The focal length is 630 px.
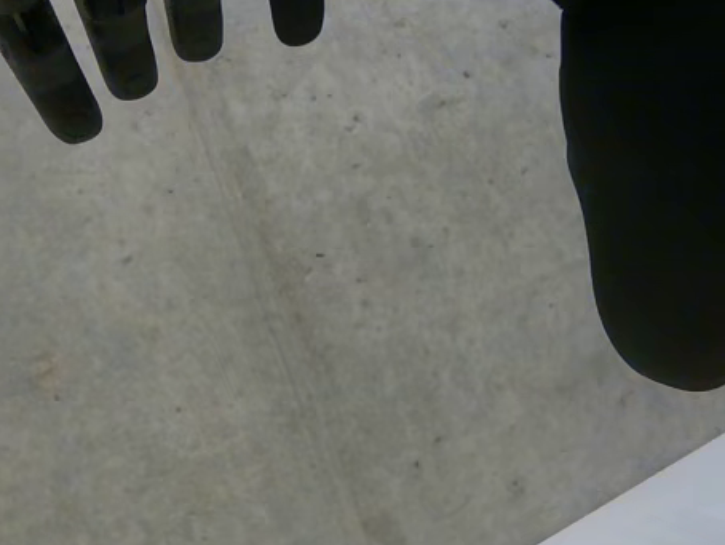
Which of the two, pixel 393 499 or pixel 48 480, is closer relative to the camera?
pixel 48 480

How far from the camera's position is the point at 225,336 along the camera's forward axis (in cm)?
69.1

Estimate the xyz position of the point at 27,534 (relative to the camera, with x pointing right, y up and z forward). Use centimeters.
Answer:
(-32.8, -25.8, 58.7)

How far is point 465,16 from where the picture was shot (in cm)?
88.4

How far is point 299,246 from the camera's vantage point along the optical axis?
0.74m

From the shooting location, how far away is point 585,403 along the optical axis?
846mm

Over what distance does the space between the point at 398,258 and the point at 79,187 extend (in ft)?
1.25

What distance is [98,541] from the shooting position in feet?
2.00

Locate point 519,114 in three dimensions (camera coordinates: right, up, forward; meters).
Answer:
(0.217, 0.220, 0.888)

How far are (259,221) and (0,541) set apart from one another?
1.384 feet

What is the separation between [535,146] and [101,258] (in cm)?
59.1

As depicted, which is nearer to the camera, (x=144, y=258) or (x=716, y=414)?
(x=144, y=258)

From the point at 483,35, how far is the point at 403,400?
0.52m

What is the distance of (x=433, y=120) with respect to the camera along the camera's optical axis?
2.742 ft

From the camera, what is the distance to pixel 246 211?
72.4 cm

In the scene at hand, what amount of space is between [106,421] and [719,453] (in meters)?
0.78

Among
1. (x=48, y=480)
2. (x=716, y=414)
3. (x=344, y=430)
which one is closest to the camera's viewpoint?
(x=48, y=480)

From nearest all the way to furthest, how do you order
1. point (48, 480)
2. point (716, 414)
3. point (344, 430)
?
point (48, 480) → point (344, 430) → point (716, 414)

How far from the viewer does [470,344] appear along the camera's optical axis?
79.9 centimetres

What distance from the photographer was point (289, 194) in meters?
0.75

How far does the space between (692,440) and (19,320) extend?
2.877 ft

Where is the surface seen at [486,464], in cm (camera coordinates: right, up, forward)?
(15.1, -23.6, 78.0)

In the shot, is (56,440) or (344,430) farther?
(344,430)
